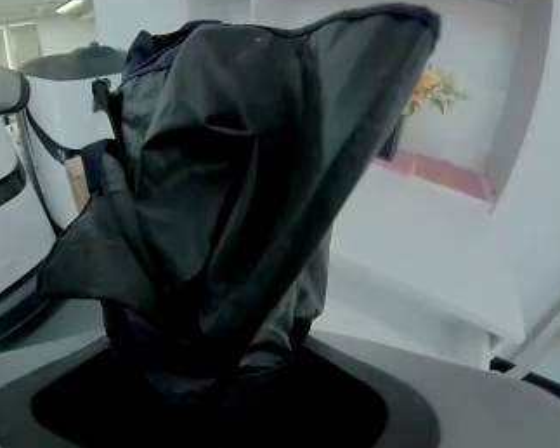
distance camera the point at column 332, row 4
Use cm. 66.9 cm.
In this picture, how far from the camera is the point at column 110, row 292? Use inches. 2.5 in.
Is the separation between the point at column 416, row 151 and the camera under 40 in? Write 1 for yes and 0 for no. 1
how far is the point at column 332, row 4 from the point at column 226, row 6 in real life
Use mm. 395 mm.
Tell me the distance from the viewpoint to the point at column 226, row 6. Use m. 0.770 m.
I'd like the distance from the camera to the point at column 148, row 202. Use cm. 7.0 cm.
